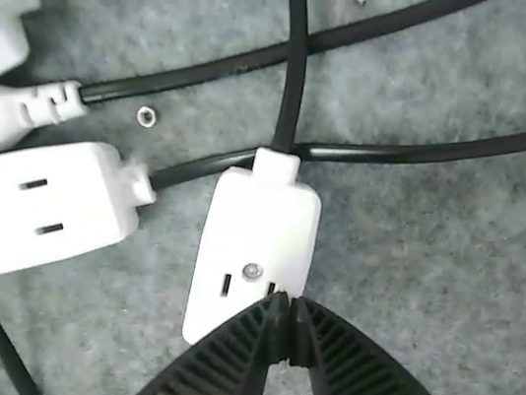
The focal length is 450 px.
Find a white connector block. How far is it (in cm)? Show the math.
Location: (71, 197)
Opposite edges: (60, 146), (81, 253)
Apparent size = sqrt((81 - 60)**2 + (253 - 146)**2) = 109 px
Real size ~ 2.9 cm
Depth = focal length * real size / apparent size = 450 * 2.9 / 109 = 12.0 cm
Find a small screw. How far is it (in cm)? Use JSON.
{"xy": [145, 115], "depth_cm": 13.3}
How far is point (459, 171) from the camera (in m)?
0.137
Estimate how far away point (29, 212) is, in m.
0.120
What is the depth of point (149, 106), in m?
0.132
